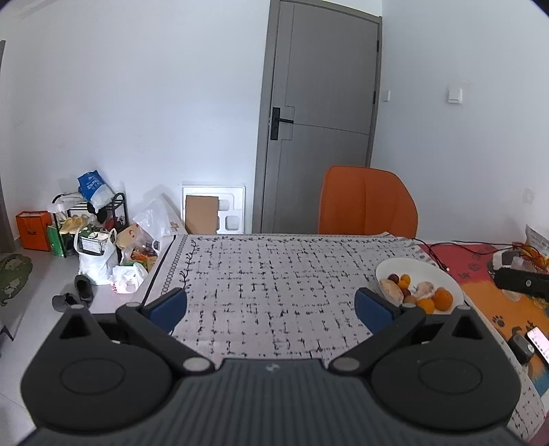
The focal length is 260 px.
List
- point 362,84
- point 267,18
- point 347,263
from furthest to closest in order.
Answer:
point 362,84 > point 267,18 > point 347,263

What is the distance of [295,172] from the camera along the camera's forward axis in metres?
1.831

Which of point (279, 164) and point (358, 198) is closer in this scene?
point (358, 198)

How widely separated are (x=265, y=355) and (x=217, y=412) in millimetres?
314

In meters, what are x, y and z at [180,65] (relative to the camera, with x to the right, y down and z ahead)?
(-0.627, -1.125, 1.416)

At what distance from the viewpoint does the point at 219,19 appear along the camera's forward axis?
130.0 centimetres

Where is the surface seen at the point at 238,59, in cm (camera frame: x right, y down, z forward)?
(-23.0, -115.3, 145.5)

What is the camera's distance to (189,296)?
0.419 m

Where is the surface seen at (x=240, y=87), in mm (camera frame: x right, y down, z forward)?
(-218, -965, 1541)

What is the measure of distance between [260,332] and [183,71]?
1.743m

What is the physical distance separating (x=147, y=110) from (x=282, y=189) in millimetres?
1162

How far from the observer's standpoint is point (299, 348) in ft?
1.114

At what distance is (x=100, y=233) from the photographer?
1.431m

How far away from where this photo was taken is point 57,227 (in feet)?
4.955

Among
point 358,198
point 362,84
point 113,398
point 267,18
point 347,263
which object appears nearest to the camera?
point 113,398

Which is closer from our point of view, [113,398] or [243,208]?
[113,398]

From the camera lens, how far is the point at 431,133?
114.6 cm

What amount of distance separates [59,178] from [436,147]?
2698 millimetres

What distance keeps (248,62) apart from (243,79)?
0.421 ft

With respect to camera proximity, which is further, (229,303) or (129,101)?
(129,101)

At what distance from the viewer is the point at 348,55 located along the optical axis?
1.508 metres

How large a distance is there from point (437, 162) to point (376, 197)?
0.537 m

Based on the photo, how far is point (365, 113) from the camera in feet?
5.602
